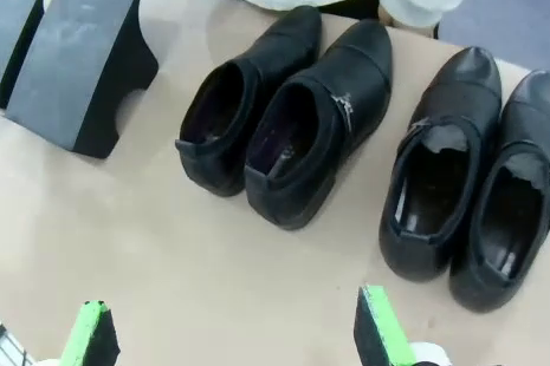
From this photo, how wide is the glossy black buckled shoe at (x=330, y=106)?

Approx. 9.7 cm.

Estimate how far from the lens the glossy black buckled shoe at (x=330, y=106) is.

Approx. 38.1 cm.

